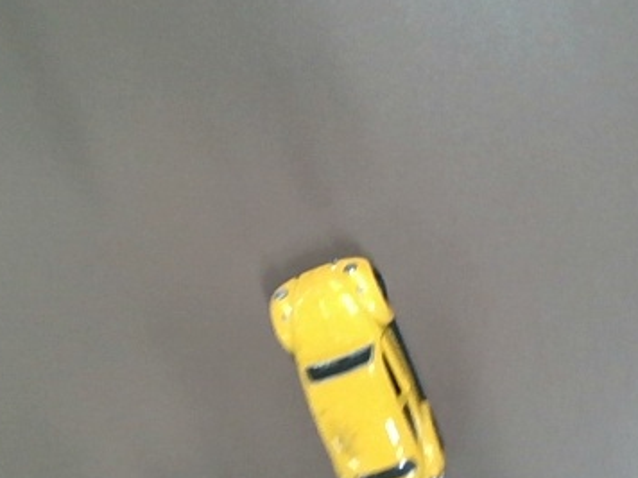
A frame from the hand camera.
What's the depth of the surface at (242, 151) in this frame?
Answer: Depth: 12 in.
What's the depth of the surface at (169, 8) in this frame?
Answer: Depth: 12 in.
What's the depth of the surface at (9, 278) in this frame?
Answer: Depth: 13 in.
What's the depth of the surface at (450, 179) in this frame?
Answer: Depth: 11 in.
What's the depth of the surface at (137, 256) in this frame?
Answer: Depth: 12 in.
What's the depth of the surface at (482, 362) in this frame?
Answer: Depth: 12 in.
